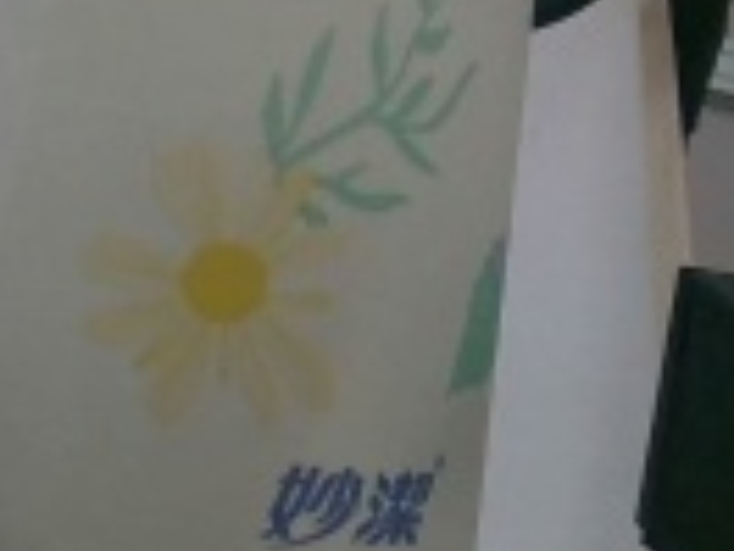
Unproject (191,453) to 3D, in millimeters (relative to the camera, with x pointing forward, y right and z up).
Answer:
(73, -11, -11)

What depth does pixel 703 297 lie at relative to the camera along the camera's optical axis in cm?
12.3

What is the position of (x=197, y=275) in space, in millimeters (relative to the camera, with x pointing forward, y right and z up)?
(72, -10, 0)

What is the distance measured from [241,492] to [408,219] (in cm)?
2.0

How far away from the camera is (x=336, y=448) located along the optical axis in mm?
76

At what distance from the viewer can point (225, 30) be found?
0.231 feet

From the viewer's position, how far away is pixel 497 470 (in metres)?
0.27

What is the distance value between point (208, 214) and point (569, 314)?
23.0cm

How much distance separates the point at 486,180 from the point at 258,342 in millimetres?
21

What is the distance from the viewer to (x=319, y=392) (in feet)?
0.25

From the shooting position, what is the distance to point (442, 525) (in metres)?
0.09

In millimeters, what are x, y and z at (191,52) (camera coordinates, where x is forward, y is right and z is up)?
(70, -10, 13)

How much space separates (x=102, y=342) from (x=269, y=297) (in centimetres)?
1.0

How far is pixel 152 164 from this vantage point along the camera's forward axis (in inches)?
2.77

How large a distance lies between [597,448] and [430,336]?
200 millimetres

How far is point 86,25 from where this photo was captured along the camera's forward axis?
0.07 m

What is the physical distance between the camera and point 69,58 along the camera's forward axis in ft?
0.23
